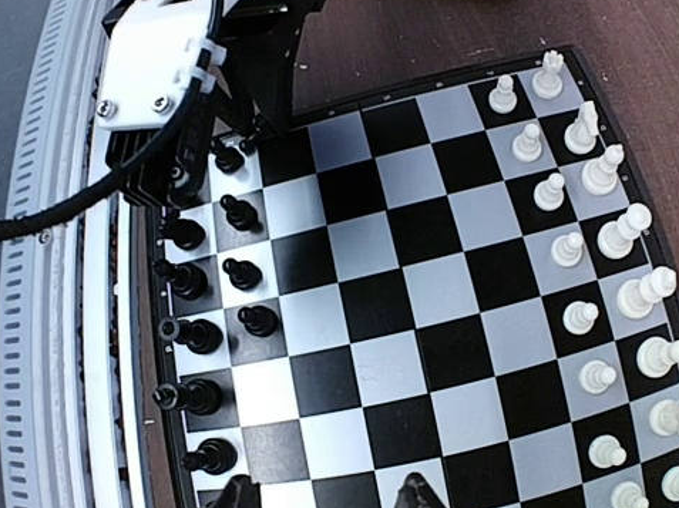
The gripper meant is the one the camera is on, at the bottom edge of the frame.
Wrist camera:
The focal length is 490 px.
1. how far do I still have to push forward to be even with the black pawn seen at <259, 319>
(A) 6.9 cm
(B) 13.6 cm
B
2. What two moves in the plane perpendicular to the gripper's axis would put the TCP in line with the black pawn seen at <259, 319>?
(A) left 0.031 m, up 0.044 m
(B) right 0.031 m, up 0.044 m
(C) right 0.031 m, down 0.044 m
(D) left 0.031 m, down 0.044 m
D
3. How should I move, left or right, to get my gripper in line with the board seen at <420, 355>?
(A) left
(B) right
B
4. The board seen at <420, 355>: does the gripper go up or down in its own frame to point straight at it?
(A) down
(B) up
A
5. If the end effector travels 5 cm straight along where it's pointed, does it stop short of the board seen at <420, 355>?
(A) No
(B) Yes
B
